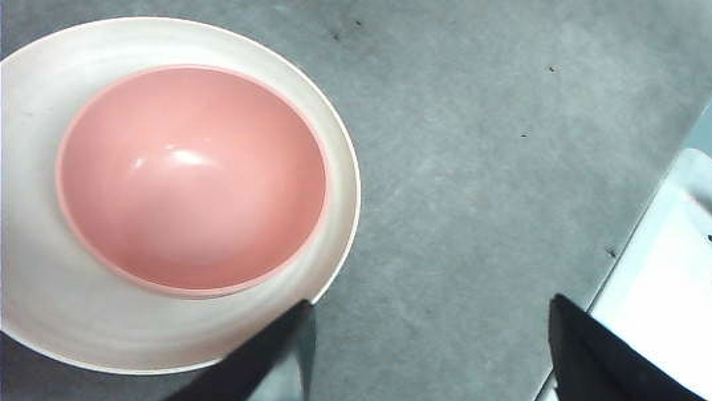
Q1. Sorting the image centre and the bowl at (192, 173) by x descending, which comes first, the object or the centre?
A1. the centre

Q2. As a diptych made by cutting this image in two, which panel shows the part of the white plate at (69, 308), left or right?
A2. left

